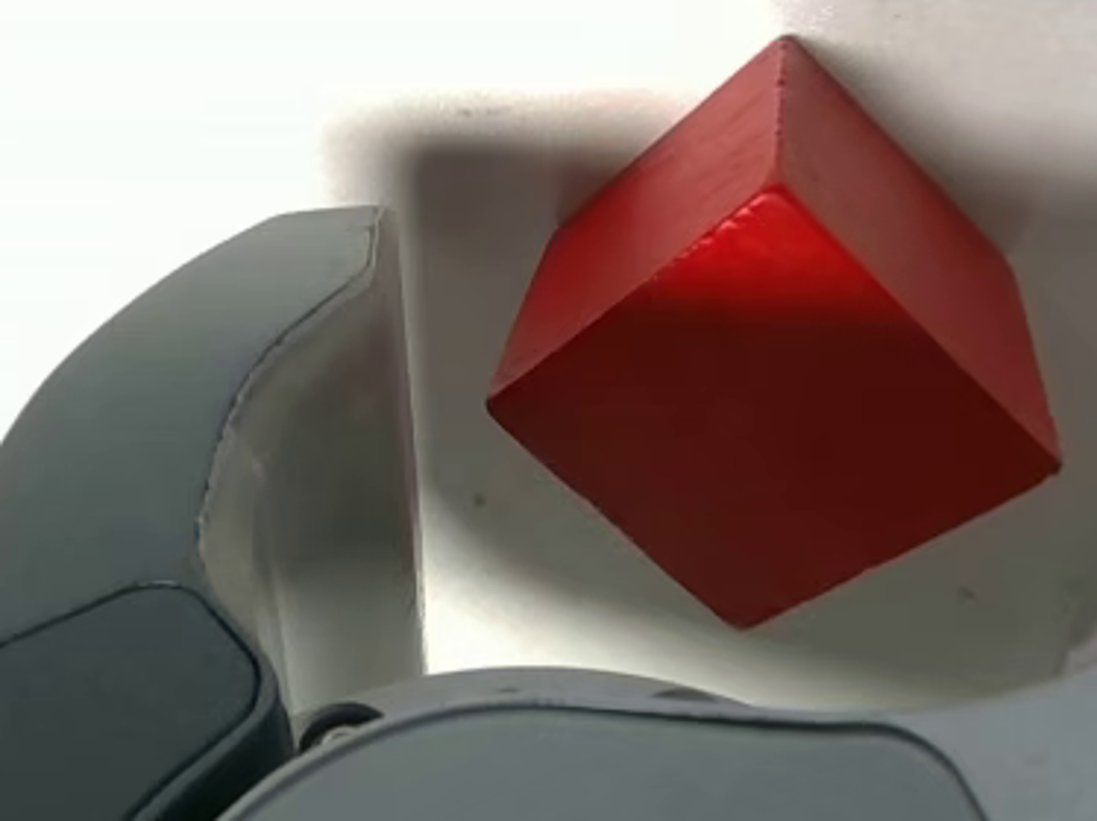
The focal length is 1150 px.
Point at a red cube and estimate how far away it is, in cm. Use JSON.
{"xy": [767, 353], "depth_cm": 11.1}
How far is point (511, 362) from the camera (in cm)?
12.6
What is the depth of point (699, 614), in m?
0.181
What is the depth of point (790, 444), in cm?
11.5
